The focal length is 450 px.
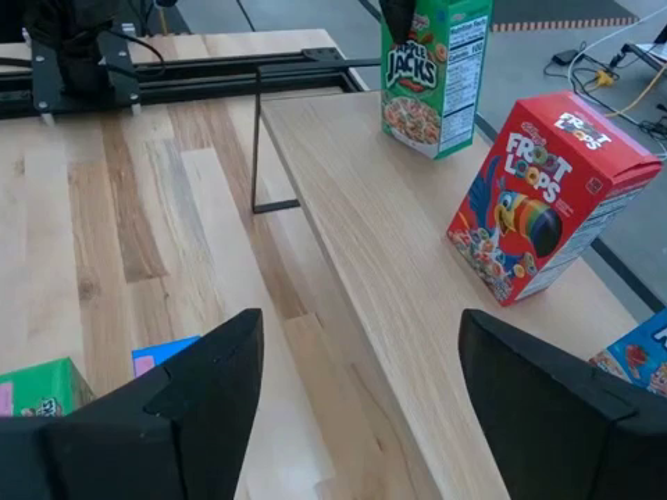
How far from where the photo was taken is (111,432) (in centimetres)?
4.3

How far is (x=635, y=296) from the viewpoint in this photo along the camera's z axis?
1.72 meters

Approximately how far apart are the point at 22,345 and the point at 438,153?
0.40m

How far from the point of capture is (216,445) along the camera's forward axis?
0.236 feet

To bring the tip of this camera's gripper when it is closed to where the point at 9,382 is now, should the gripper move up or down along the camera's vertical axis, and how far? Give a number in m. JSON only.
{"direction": "down", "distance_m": 0.057}

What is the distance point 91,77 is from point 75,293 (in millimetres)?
296

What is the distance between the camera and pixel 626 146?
0.771 feet

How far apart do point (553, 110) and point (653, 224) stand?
216.9 cm

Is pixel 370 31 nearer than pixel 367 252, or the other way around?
pixel 367 252

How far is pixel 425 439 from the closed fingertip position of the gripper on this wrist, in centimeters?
16.7

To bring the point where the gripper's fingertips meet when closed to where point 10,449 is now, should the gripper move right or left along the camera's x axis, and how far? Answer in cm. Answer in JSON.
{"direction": "left", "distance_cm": 3.3}

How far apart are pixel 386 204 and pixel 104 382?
280 mm

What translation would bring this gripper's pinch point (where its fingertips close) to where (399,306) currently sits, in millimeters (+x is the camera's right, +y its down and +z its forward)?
(36, 18, 188)

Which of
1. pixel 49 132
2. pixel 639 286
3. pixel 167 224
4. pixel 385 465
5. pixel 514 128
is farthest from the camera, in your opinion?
pixel 639 286

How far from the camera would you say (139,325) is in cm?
41.2

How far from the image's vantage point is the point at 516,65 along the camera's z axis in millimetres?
2688

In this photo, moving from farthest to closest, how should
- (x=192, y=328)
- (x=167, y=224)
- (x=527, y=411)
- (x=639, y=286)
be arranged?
(x=639, y=286) > (x=167, y=224) > (x=192, y=328) > (x=527, y=411)

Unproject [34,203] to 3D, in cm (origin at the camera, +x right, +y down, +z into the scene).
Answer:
(-32.6, -5.1, 47.8)

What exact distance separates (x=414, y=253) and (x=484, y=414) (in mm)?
239

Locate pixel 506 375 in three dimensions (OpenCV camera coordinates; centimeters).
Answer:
(3.2, 2.3, 8.4)

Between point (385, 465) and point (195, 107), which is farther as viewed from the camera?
point (195, 107)

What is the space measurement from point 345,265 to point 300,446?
16.0 centimetres

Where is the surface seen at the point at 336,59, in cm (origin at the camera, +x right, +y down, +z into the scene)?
(0.5, -30.6, 72.0)

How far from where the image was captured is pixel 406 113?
38.0cm

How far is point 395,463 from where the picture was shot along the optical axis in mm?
364

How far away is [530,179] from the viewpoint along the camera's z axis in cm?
26.1

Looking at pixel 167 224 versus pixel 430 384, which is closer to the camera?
pixel 430 384
